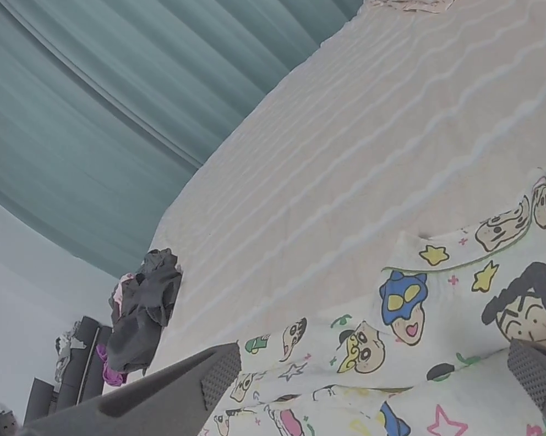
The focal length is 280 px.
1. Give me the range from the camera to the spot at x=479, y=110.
22.3 cm
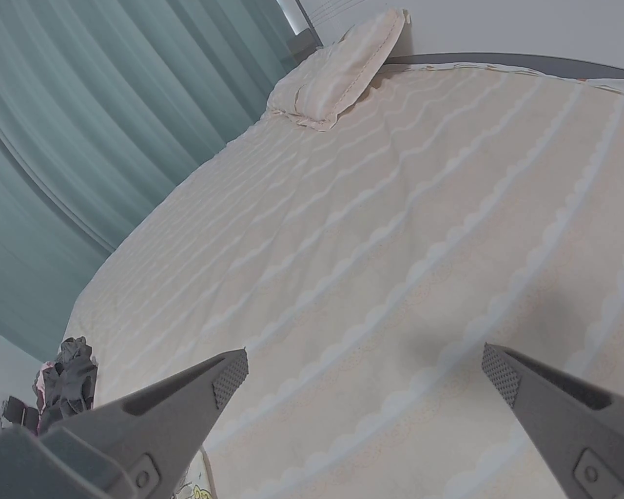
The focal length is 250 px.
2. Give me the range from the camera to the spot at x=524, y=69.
30.6 cm
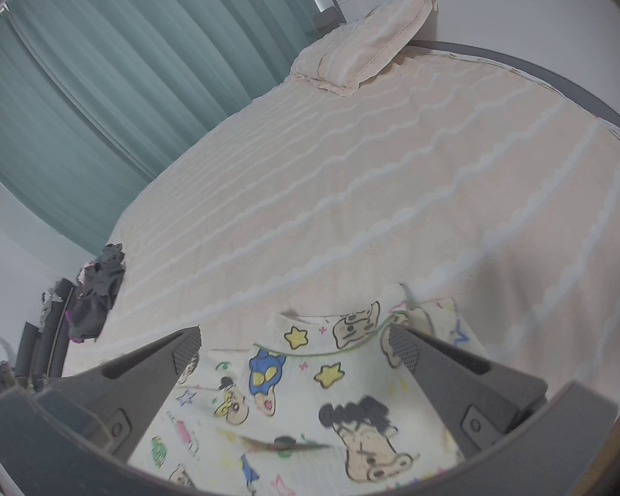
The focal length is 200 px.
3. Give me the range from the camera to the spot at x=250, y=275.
25.9 cm
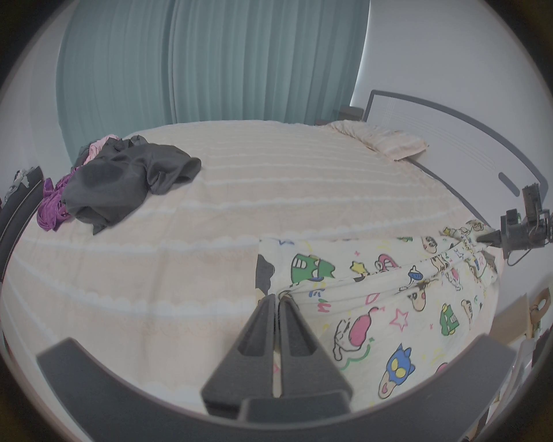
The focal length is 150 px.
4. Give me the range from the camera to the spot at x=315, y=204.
25.3 cm
